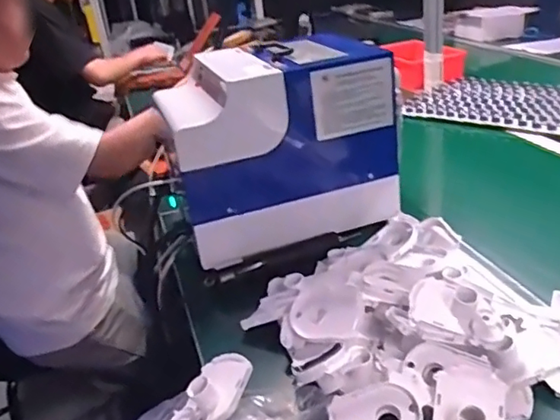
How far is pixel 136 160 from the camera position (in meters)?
1.051

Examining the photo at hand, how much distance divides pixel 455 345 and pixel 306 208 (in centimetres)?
33.4

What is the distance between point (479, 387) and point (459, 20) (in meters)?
1.766

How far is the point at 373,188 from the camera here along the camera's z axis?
85.3cm

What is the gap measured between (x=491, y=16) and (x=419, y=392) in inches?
70.18

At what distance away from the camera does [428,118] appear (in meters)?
1.317

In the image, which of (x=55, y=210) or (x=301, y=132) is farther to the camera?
(x=55, y=210)

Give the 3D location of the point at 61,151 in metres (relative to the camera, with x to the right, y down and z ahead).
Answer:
(-0.378, -0.101, 1.009)

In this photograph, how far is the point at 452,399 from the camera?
534 millimetres

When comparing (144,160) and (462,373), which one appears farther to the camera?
(144,160)

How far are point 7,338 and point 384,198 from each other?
0.764 meters

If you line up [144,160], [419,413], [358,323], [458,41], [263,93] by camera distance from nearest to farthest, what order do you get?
[419,413]
[358,323]
[263,93]
[144,160]
[458,41]

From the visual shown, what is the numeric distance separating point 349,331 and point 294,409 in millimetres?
100

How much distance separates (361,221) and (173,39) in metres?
1.464

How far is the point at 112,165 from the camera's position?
1.016 metres

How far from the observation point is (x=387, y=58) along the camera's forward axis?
790 mm

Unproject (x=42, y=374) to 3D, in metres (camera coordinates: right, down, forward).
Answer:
(-0.522, 0.364, 1.290)

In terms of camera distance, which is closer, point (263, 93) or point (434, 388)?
point (434, 388)

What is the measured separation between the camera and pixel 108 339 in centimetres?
117.2

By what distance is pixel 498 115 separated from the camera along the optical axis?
1.271 meters

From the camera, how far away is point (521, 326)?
62.3cm

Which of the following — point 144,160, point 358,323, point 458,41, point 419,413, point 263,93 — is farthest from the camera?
point 458,41

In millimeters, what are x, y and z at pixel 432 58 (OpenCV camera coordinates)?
(402, -401, 1475)
